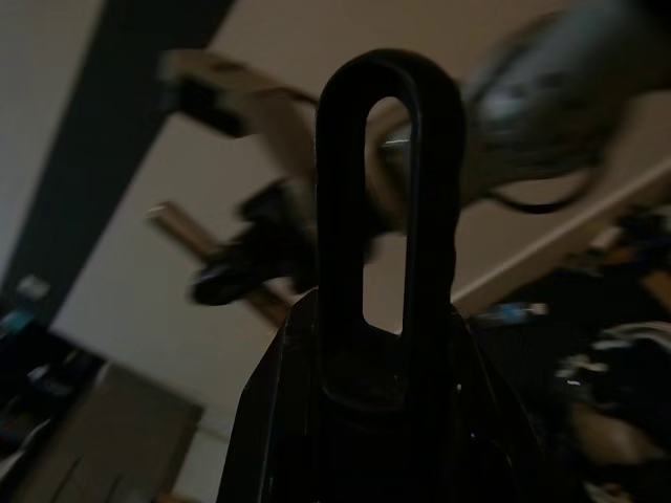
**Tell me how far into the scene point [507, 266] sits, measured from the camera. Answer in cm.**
84.7 cm

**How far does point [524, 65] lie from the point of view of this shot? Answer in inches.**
8.6 in

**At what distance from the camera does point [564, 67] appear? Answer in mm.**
208 mm

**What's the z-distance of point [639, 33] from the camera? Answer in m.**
0.196 m

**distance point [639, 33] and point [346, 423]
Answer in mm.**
225 mm

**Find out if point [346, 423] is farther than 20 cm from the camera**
nope

